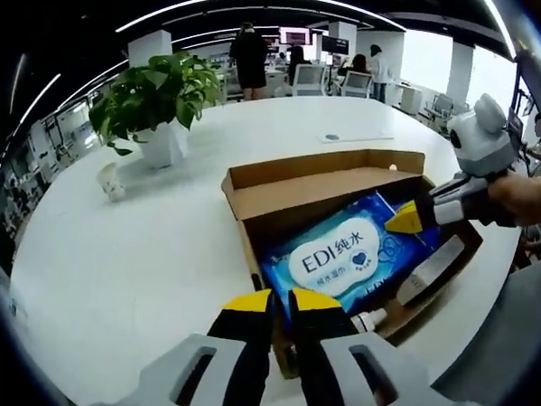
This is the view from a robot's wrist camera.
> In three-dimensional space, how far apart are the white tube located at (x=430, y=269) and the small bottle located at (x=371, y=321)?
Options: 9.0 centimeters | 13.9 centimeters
9.0 centimeters
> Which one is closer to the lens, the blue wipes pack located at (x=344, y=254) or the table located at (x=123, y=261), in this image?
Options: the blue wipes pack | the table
the blue wipes pack
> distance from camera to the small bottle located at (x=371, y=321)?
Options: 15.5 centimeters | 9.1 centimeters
15.5 centimeters
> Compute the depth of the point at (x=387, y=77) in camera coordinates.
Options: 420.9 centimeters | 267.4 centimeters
267.4 centimeters
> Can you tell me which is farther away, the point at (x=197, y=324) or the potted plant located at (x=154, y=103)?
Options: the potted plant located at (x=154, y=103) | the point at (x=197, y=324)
the potted plant located at (x=154, y=103)
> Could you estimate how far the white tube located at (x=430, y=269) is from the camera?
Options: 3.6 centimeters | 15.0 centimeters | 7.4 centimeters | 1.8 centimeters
15.0 centimeters
